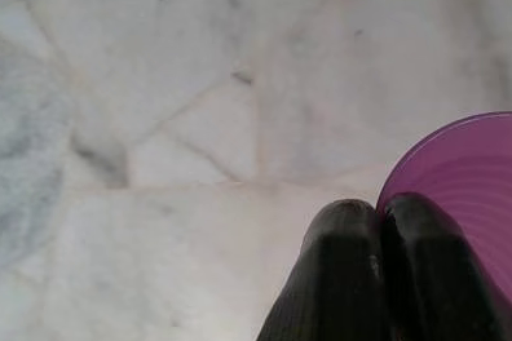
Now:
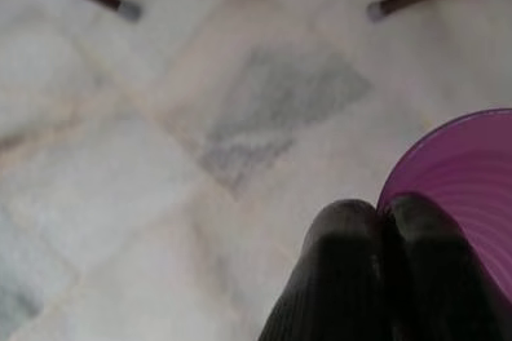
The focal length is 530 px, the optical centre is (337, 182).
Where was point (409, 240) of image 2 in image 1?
on the gripper
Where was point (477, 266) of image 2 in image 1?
on the gripper
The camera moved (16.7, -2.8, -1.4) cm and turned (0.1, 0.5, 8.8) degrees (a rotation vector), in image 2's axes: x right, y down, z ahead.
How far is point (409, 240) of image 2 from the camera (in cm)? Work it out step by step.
Match in image 1: it moves with the camera, so can't triangulate
Depth by eye ≈ 7.5 cm
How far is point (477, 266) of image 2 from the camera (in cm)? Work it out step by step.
Match in image 1: it moves with the camera, so can't triangulate
Depth by eye ≈ 7.0 cm
